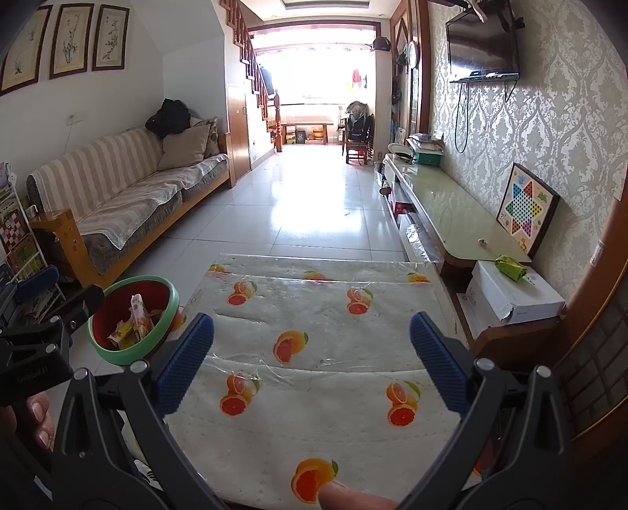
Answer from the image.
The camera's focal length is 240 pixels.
| lens-to-bin at pixel (169,310) distance | 0.4 m |
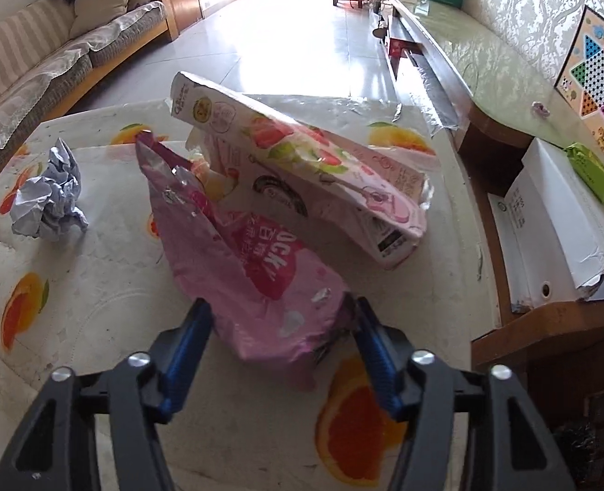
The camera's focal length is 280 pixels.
| lens-to-printed snack box at pixel (307,177) distance | 0.1 m |
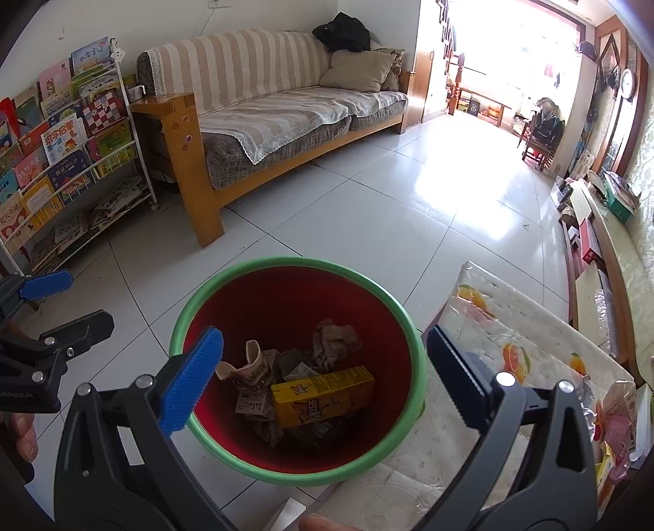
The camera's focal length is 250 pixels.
| lens-to-yellow drink carton at pixel (323,396) distance | 0.3 m |
